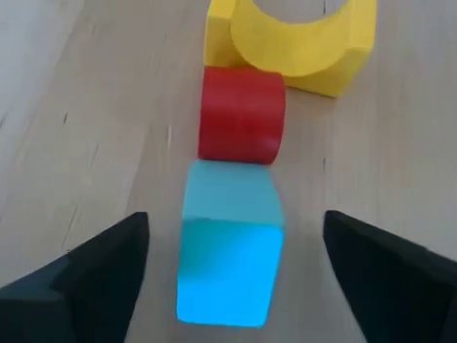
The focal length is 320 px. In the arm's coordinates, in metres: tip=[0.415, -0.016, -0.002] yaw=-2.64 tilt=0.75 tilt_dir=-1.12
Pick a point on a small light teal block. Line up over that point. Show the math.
Small light teal block: pixel (228, 257)
Spot straight below the gripper: (239, 227)
Error right in the image ≈ -0.007 m
Error up in the image ≈ -0.013 m
Image right, in the arm's axes = (cos(yaw), sin(yaw)) = (cos(-2.64), sin(-2.64)) = (-0.877, -0.481)
Image up, in the arm's axes = (-sin(yaw), cos(yaw)) = (0.481, -0.877)
Move = error right * image right + error up * image up = -0.007 * (-0.877, -0.481) + (-0.013) * (0.481, -0.877) = (0.000, 0.015) m
Target = tip + move = (0.415, -0.016) + (0.000, 0.015) = (0.415, -0.001) m
Length of the move = sqrt(0.000^2 + 0.015^2) = 0.015 m
Already lined up (within 0.02 m)? 0.015 < 0.02, so yes
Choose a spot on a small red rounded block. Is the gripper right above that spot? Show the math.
Small red rounded block: pixel (240, 115)
Spot straight below the gripper: (239, 227)
Error right in the image ≈ -0.002 m
Error up in the image ≈ 0.034 m
Image right, in the arm's axes = (cos(yaw), sin(yaw)) = (cos(-2.64), sin(-2.64)) = (-0.877, -0.481)
Image up, in the arm's axes = (-sin(yaw), cos(yaw)) = (0.481, -0.877)
Move = error right * image right + error up * image up = -0.002 * (-0.877, -0.481) + 0.034 * (0.481, -0.877) = (0.018, -0.029) m
Target = tip + move = (0.415, -0.016) + (0.018, -0.029) = (0.433, -0.045) m
Length of the move = sqrt(0.018^2 + (-0.029)^2) = 0.034 m
Lined up (within 0.02 m)? 0.034 >= 0.02, so no
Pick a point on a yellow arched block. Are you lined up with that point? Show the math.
Yellow arched block: pixel (294, 39)
Spot straight below the gripper: (239, 227)
Error right in the image ≈ 0.024 m
Error up in the image ≈ 0.078 m
Image right, in the arm's axes = (cos(yaw), sin(yaw)) = (cos(-2.64), sin(-2.64)) = (-0.877, -0.481)
Image up, in the arm's axes = (-sin(yaw), cos(yaw)) = (0.481, -0.877)
Move = error right * image right + error up * image up = 0.024 * (-0.877, -0.481) + 0.078 * (0.481, -0.877) = (0.016, -0.080) m
Target = tip + move = (0.415, -0.016) + (0.016, -0.080) = (0.431, -0.096) m
Length of the move = sqrt(0.016^2 + (-0.080)^2) = 0.082 m
Lined up (within 0.02 m)? 0.082 >= 0.02, so no
